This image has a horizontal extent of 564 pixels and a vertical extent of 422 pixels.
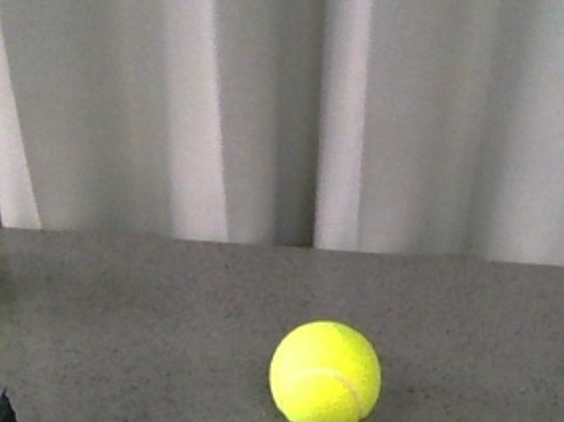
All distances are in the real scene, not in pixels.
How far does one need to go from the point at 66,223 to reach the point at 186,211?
11.1 cm

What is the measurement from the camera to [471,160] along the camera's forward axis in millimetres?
684

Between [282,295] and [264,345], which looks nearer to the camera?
[264,345]

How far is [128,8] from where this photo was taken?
0.635m

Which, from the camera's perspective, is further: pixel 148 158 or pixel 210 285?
pixel 148 158

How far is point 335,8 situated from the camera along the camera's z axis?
1.972 ft

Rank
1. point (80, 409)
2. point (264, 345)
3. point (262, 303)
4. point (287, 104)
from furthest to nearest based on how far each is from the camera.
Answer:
1. point (287, 104)
2. point (262, 303)
3. point (264, 345)
4. point (80, 409)

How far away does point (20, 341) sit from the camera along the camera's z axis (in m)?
0.568

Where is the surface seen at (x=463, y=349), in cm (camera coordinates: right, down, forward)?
(13.1, 10.1, 57.4)

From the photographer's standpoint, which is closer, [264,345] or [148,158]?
[264,345]

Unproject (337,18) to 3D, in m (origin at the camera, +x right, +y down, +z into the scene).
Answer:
(0.042, -0.143, 0.601)

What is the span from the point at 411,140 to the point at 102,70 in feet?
0.859

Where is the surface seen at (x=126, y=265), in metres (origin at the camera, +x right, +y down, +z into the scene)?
(-0.131, 0.047, 0.666)

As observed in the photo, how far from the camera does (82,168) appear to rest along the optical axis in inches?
27.47

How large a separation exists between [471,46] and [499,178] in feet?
0.388

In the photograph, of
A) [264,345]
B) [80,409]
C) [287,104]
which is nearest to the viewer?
[80,409]

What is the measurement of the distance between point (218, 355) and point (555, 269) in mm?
306

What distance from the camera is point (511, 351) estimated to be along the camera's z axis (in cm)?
57.3

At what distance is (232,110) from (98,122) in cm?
12.7

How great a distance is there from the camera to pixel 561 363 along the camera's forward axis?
562 mm

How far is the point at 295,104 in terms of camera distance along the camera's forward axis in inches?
26.53

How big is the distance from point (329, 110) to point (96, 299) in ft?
0.778

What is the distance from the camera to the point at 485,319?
609 mm
